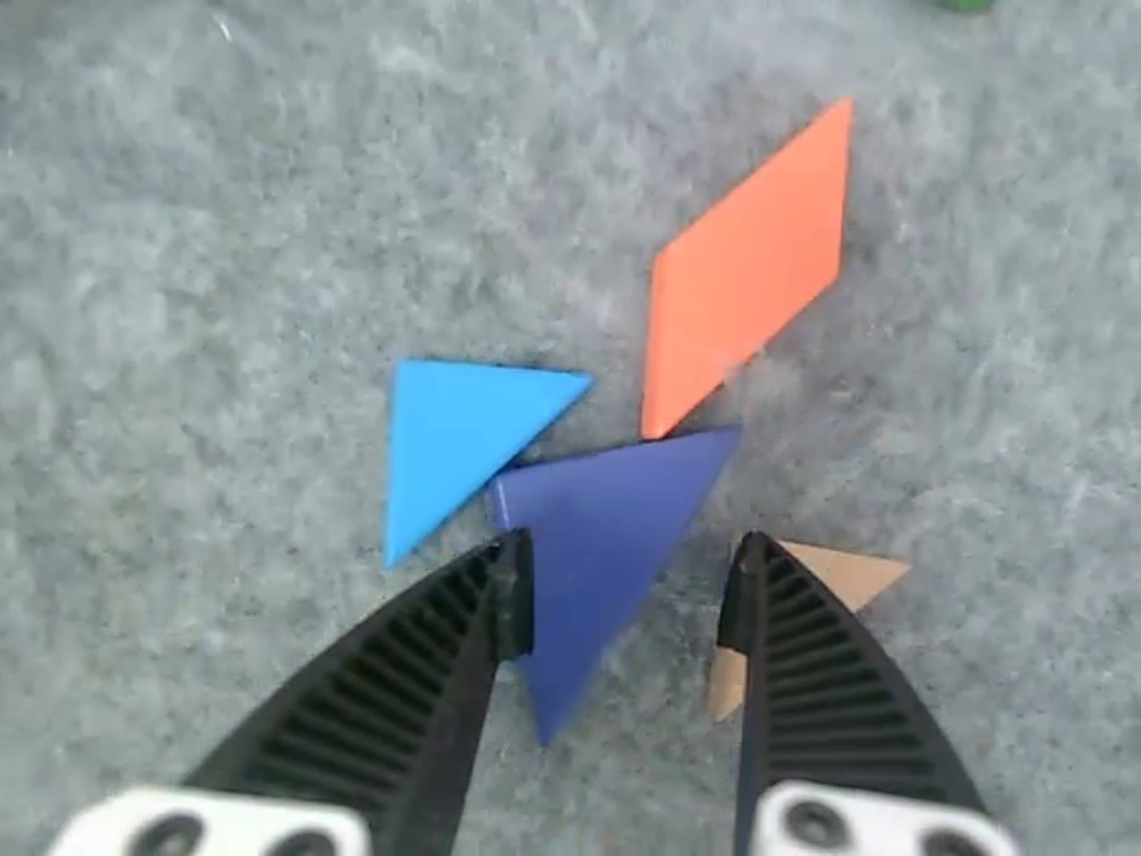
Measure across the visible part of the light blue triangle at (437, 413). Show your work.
Real size: about 2.5 cm
Edges: (396, 367), (492, 476)
Size in pixels = sqrt((492 - 396)^2 + (476 - 367)^2) = 145 px
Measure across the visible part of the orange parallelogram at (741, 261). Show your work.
Real size: about 2.6 cm
Edges: (701, 215), (792, 318)
Size in pixels = sqrt((792 - 701)^2 + (318 - 215)^2) = 137 px
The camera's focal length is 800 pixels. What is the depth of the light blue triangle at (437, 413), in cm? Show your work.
Depth = focal length * real size / size in pixels = 800 * 2.5 / 145 = 13.8 cm
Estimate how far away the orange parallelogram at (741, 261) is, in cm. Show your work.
Depth = focal length * real size / size in pixels = 800 * 2.6 / 137 = 15.2 cm
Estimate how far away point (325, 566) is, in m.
0.14
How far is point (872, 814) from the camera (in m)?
0.07
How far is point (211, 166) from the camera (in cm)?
13.4
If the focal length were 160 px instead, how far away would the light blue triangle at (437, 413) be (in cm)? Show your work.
Depth = focal length * real size / size in pixels = 160 * 2.5 / 145 = 2.8 cm
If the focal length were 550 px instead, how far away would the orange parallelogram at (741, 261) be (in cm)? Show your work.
Depth = focal length * real size / size in pixels = 550 * 2.6 / 137 = 10.4 cm
